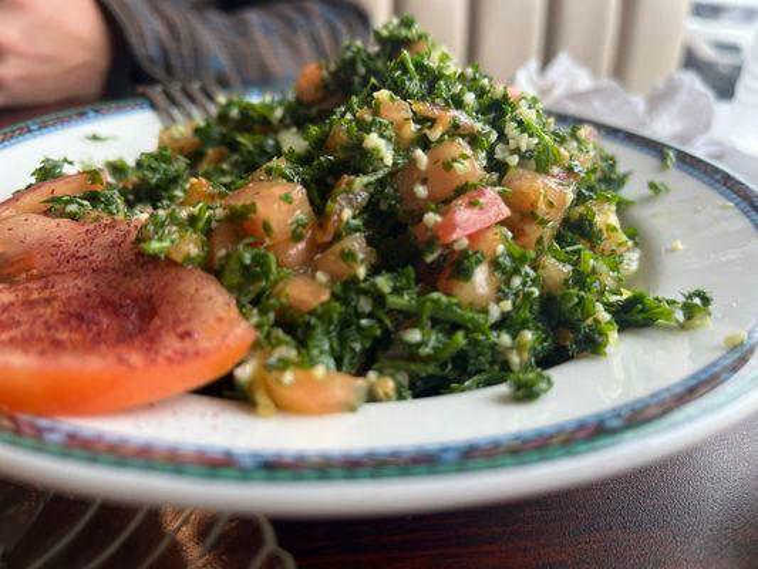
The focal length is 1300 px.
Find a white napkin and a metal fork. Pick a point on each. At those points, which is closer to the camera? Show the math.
White napkin: pixel (627, 110), depth ≈ 47.9 cm
Metal fork: pixel (184, 101), depth ≈ 43.3 cm
Depths: 43.3 < 47.9
Answer: metal fork
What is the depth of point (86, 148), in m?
0.392
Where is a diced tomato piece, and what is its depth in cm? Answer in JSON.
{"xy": [315, 391], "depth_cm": 27.1}
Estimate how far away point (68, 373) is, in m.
0.260
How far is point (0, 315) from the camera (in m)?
0.278
